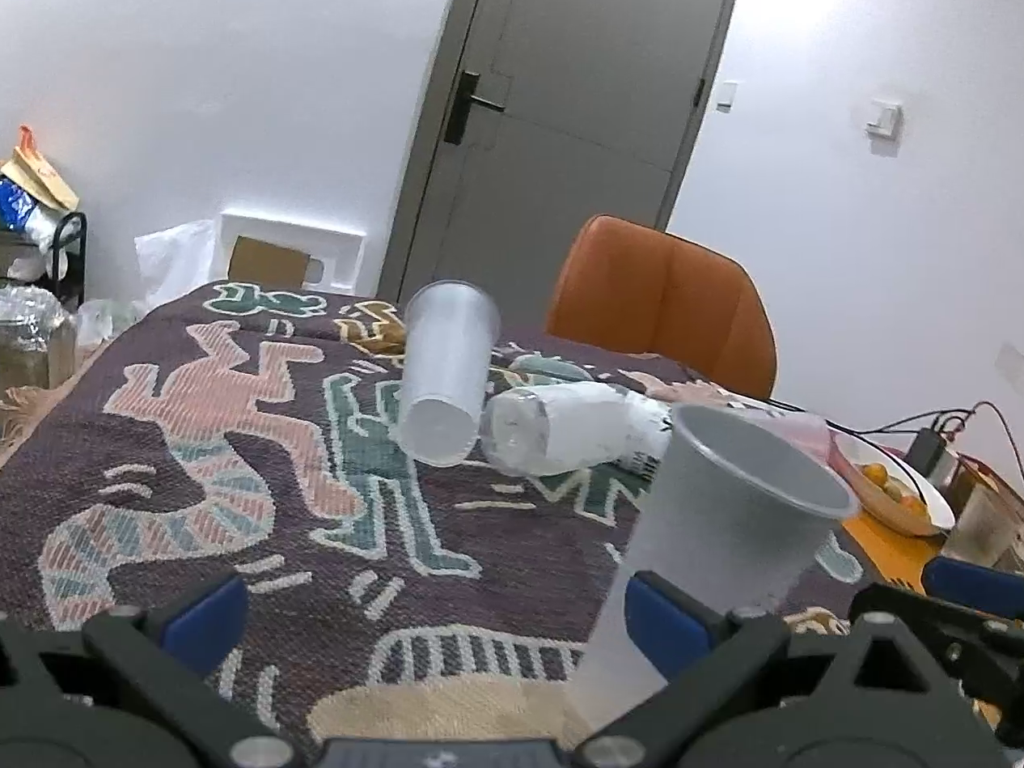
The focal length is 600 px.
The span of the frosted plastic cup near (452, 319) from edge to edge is 58 millimeters.
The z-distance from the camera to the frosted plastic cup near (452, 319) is 457 millimeters.
